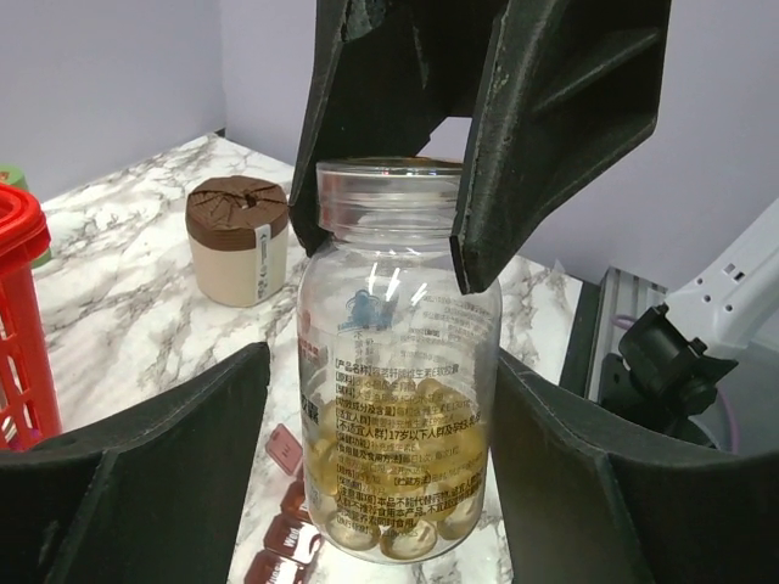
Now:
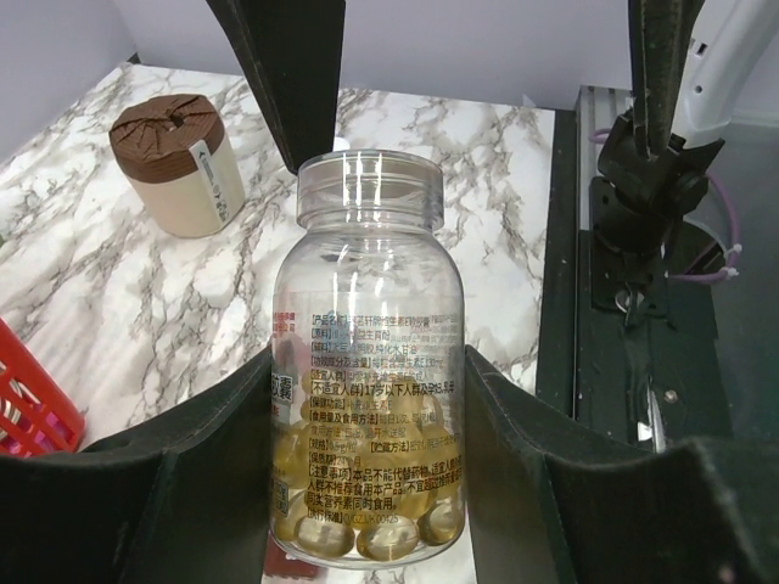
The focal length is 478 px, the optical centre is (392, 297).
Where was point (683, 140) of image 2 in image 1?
[705, 346]
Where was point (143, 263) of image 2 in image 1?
[172, 315]
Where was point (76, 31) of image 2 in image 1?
[183, 99]
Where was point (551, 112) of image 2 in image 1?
[579, 282]
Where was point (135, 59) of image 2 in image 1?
[222, 132]
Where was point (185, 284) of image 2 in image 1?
[206, 347]
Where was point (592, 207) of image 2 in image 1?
[602, 381]
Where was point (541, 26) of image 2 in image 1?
[585, 207]
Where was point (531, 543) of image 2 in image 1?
on the gripper
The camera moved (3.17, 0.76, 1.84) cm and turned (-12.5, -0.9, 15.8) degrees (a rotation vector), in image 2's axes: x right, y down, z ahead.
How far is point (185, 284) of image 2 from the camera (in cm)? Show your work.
In image 1: (206, 347)
Lens distortion: small
Corrected for the turn = (206, 347) rotated by (12.5, 0.9, -15.8) degrees = (222, 291)
Parallax in x = 222 - 185 = 37 px
Pixels from centre = 222 - 392 = -170 px
Depth = (focal length · move right - pixels from centre · move ahead) / parallax = (478 · 3.17 - (-170) · 1.84) / 37 = (1515.26 - (-312.8)) / 37 = 1828.06 / 37 = 49.4 cm
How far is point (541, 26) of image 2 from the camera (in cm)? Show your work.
In image 1: (585, 207)
Lens distortion: small
Corrected for the turn = (585, 207) rotated by (12.5, 0.9, -15.8) degrees = (560, 36)
Parallax in x = 560 - 541 = 19 px
Pixels from centre = 560 - 392 = 168 px
Depth = (focal length · move right - pixels from centre · move ahead) / parallax = (478 · 3.17 - 168 · 1.84) / 19 = (1515.26 - 309.12) / 19 = 1206.14 / 19 = 63.5 cm
